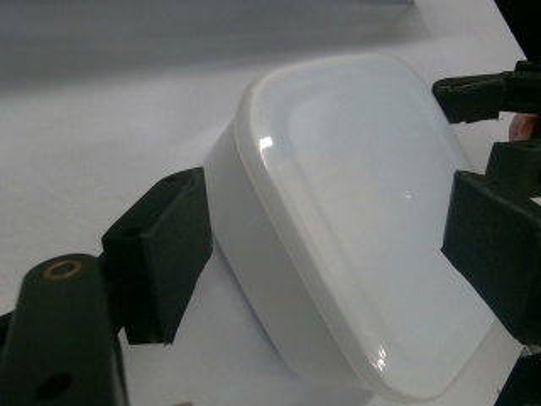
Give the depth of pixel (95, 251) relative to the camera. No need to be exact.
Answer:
14 centimetres
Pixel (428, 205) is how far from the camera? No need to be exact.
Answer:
14 centimetres
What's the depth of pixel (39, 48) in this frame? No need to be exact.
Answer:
15 centimetres
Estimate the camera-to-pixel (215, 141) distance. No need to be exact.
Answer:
18 centimetres
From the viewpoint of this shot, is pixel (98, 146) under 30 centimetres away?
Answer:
yes
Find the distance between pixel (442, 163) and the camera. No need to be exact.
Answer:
16 centimetres
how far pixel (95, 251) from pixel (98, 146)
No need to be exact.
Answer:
4 centimetres
